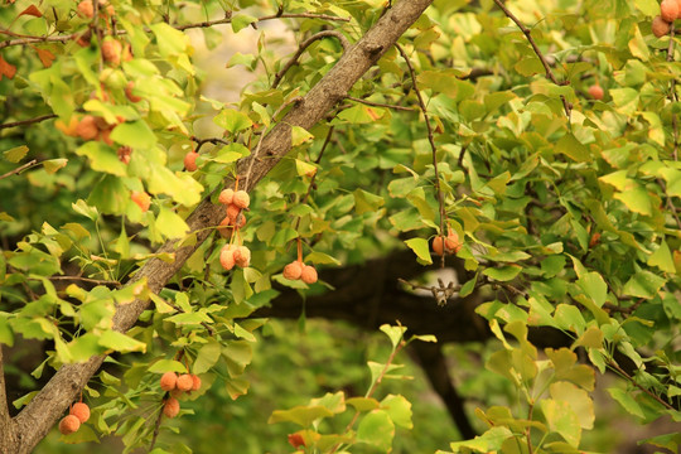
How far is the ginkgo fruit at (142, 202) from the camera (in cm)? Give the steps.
Endpoints: (142, 191), (142, 212)
True span ≈ 2.7 cm
Apparent span = 212 − 191 = 21 px
Focal length ≈ 3360 px
Depth = focal length × true span / apparent span = 3360 × 2.7 / 21 = 432.0 cm
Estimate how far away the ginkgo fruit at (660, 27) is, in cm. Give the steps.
Endpoints: (658, 15), (658, 37)
True span ≈ 3.0 cm
Apparent span = 37 − 15 = 22 px
Depth = focal length × true span / apparent span = 3360 × 3.0 / 22 = 458.2 cm
